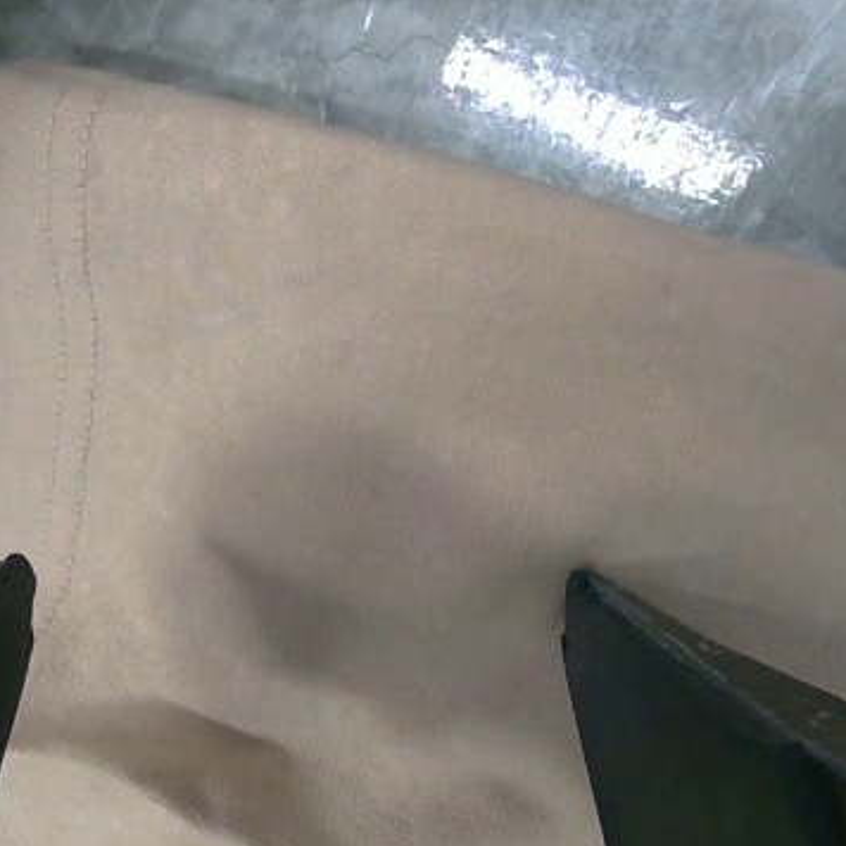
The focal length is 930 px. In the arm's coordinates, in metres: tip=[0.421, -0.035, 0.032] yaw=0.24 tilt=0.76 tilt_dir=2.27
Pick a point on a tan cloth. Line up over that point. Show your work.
Tan cloth: at (307, 400)
Spot straight below the gripper: (341, 558)
Gap right in the picture ≈ -0.005 m
Gap up in the picture ≈ 0.028 m
Picture right, in the arm's axes = (cos(yaw), sin(yaw)) = (cos(0.24), sin(0.24)) = (0.971, 0.238)
Picture up, in the arm's axes = (-sin(yaw), cos(yaw)) = (-0.238, 0.971)
Move = gap right * picture right + gap up * picture up = -0.005 * (0.971, 0.238) + 0.028 * (-0.238, 0.971) = (-0.012, 0.026) m
Goal = tip + move = (0.421, -0.035) + (-0.012, 0.026) = (0.409, -0.009) m
Length of the move = sqrt((-0.012)^2 + 0.026^2) = 0.029 m
Lined up already (within 0.02 m)? 0.029 >= 0.02, so no
